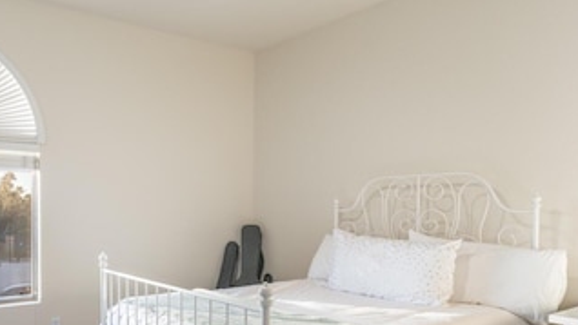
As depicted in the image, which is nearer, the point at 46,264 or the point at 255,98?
the point at 46,264

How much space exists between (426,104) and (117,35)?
8.01ft

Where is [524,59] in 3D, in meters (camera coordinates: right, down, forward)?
(1.34, -0.59, 3.19)

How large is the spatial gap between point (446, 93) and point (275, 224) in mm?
1874

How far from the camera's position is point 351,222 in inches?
155

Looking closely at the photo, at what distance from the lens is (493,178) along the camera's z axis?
3268 millimetres

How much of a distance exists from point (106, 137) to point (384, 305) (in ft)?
8.03

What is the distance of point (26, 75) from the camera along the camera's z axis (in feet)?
11.0

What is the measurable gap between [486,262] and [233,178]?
2.40 meters

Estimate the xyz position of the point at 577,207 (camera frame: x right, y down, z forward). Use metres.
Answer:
(1.54, 0.27, 2.93)

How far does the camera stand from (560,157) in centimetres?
301

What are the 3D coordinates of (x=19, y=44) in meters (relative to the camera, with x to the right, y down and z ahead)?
(-1.97, -0.87, 3.33)

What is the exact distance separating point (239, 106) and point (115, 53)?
1.33 m

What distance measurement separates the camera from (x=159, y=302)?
244 cm

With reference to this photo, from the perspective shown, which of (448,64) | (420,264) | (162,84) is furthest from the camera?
(162,84)

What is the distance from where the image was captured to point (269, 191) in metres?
4.64

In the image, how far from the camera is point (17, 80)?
3301mm

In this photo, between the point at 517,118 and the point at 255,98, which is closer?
the point at 517,118

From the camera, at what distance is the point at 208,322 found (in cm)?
219

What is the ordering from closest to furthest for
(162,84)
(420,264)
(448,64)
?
(420,264) → (448,64) → (162,84)

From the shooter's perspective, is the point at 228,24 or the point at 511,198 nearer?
the point at 511,198

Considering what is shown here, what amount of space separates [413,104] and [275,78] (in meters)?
1.49

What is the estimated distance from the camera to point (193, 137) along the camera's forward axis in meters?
4.36
